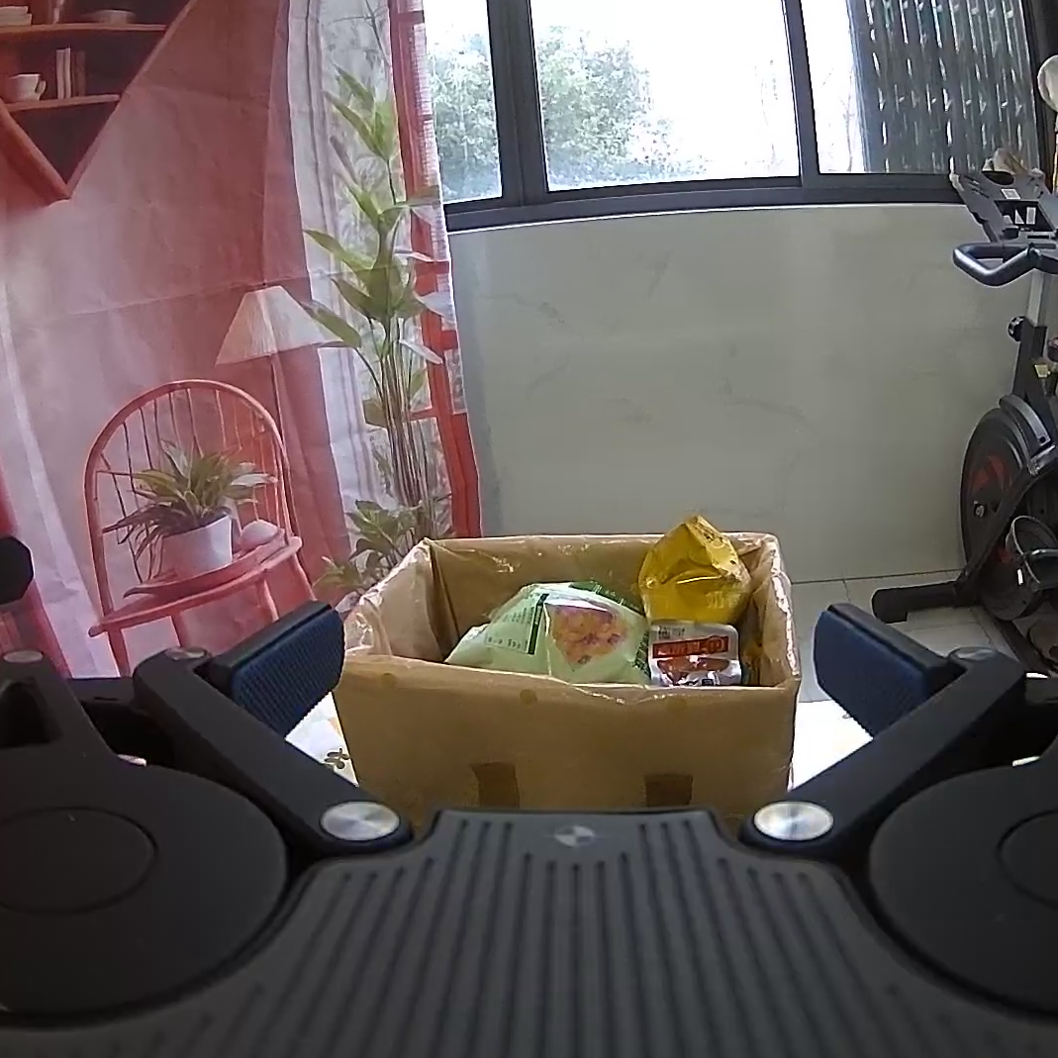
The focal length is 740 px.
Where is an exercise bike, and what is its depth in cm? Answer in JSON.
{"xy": [1027, 524], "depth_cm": 107.2}
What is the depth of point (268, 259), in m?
1.266
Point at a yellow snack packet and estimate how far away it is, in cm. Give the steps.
Location: (692, 573)
Edges: (642, 568), (747, 571)
Size in the image = √((747 - 642)² + (571 - 568)²) = 105 px
True size ≈ 7.8 cm
Depth = focal length · true size / size in the image = 740 · 7.8 / 105 = 55.0 cm
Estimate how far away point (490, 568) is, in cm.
61.7
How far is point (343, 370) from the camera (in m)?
1.409
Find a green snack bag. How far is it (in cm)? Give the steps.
Location: (566, 630)
Edges: (471, 629), (647, 635)
Size in the image = √((647 - 471)² + (635 - 629)²) = 176 px
True size ≈ 12.7 cm
Depth = focal length · true size / size in the image = 740 · 12.7 / 176 = 53.4 cm
